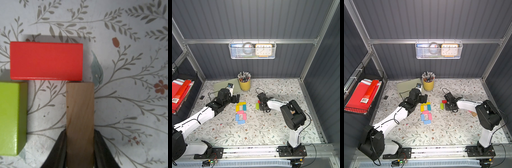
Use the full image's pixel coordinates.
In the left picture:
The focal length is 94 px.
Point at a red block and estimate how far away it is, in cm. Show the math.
Pixel: (46, 61)
Opposite edges: (10, 60), (82, 62)
Size in the image = √((82 − 10)² + (62 − 60)²) = 72 px
Actual size ≈ 6.0 cm
Depth = focal length × actual size ÷ size in the image = 94 × 6.0 ÷ 72 = 7.8 cm
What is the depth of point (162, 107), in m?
0.099
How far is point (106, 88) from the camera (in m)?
0.096
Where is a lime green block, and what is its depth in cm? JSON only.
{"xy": [4, 117], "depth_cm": 8.0}
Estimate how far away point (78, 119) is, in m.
0.081
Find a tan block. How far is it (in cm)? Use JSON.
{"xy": [80, 116], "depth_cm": 8.1}
